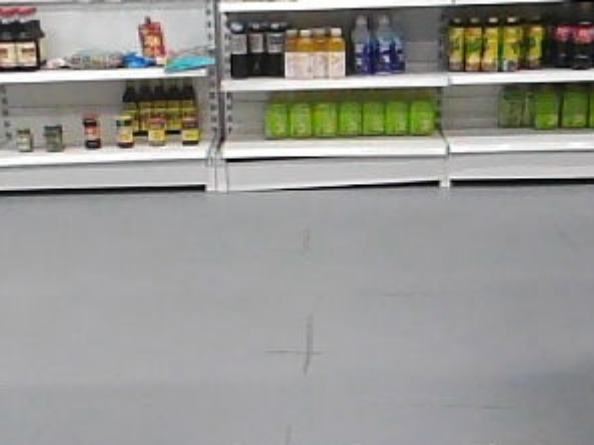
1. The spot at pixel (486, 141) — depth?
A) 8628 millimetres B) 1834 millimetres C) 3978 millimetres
C)
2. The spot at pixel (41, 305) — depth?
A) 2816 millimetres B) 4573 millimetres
A)
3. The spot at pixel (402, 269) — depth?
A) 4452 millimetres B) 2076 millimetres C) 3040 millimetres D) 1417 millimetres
C)
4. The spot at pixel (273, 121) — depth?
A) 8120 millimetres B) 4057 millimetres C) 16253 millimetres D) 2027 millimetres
B)
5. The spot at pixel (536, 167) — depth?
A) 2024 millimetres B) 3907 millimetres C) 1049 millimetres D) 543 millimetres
B)
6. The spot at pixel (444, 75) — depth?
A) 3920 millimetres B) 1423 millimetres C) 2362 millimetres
A)
